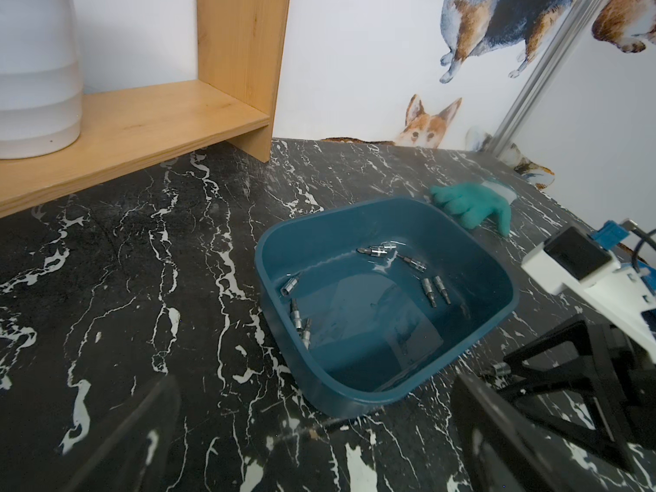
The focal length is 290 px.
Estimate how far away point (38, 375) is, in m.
0.201
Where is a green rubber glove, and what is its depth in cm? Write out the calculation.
Pixel: (471, 202)
Edge pixels: (433, 199), (511, 214)
Span in the image = √((511 − 433)² + (214 − 199)²) = 79 px
Physical span ≈ 13.6 cm
Distance from the camera = focal length × physical span ÷ span in the image = 290 × 13.6 ÷ 79 = 49.9 cm
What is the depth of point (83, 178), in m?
0.246
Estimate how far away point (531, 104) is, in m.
0.728
